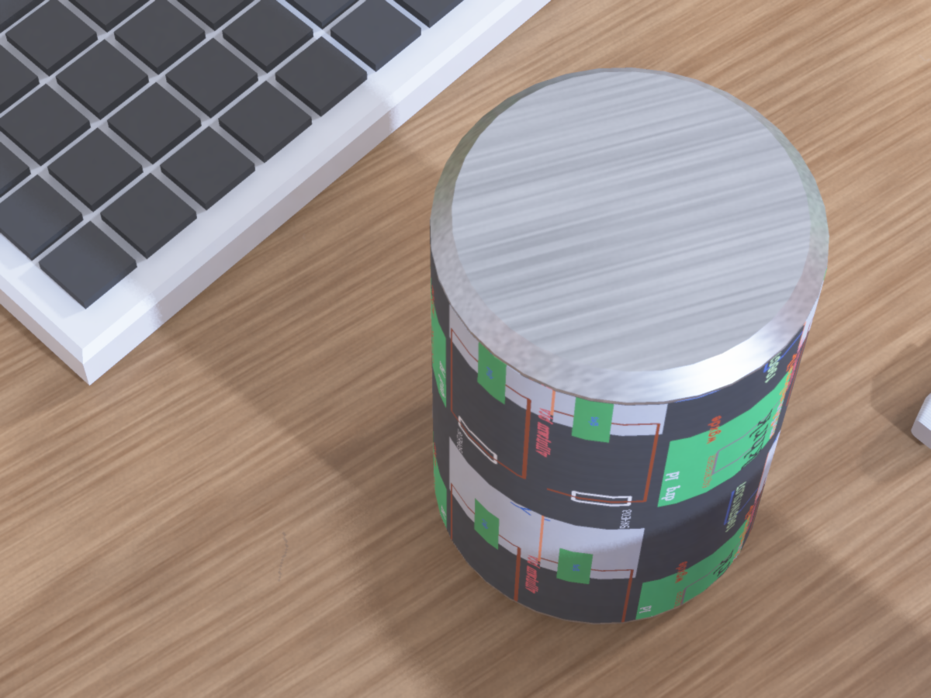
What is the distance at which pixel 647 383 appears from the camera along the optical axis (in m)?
0.38

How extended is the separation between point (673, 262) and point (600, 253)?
0.043 ft

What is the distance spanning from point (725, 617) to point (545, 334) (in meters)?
0.12

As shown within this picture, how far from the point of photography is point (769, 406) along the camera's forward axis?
403mm

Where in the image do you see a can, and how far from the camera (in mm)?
[616, 336], 379 mm

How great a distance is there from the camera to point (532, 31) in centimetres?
55.2

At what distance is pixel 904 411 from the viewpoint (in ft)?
1.63

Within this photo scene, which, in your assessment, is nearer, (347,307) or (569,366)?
(569,366)

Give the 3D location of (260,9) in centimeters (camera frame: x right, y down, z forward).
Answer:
(-5.1, -8.5, 53.3)

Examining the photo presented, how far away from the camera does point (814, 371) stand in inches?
19.76

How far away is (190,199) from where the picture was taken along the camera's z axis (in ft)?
1.67

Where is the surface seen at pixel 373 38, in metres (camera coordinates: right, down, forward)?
(-0.023, -0.077, 0.529)

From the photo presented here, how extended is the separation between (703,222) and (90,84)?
19.2 centimetres

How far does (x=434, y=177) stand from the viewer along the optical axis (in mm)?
529

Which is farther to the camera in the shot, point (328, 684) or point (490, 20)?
point (490, 20)

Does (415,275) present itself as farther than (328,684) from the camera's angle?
Yes

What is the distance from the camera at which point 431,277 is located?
0.40 meters

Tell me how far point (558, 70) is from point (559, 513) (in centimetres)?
16.2
